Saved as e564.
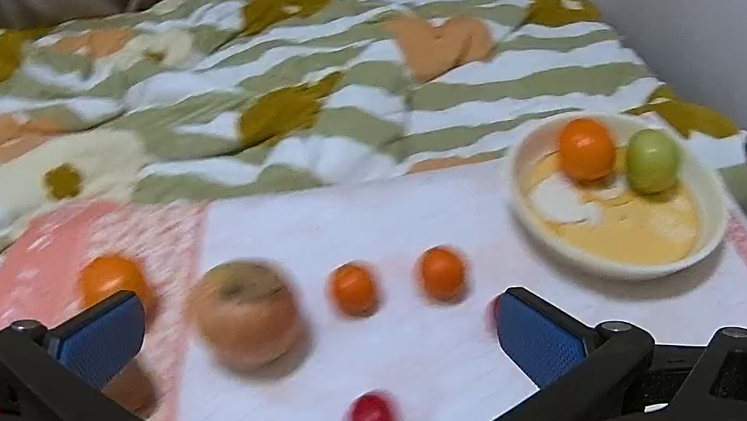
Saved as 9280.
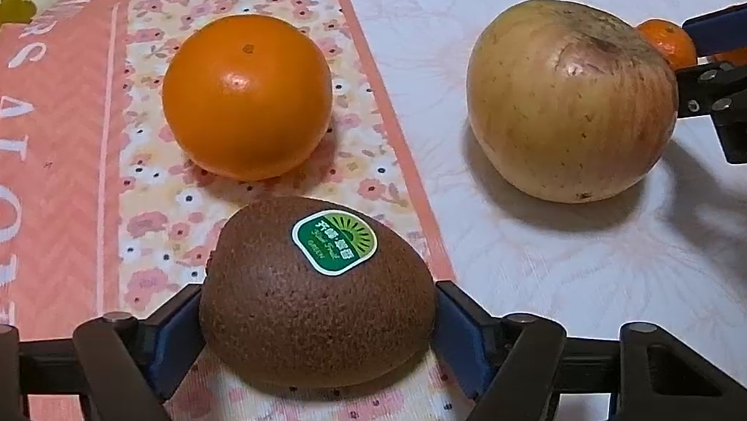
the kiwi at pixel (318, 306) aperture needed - 0.06 meters.
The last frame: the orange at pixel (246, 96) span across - 0.06 meters.
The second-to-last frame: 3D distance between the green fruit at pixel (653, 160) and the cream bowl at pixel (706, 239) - 0.08 meters.
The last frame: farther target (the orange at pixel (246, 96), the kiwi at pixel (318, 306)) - The orange.
